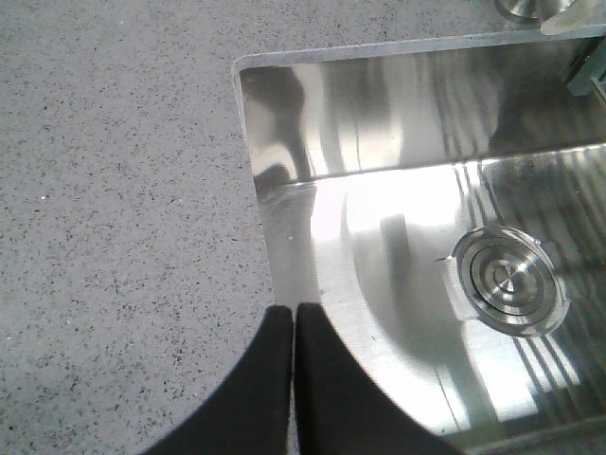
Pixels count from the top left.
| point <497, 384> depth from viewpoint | 0.483 m |
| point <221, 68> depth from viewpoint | 0.393 m |
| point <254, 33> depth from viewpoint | 0.417 m |
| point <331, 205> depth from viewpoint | 0.562 m |
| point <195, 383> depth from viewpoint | 0.271 m |
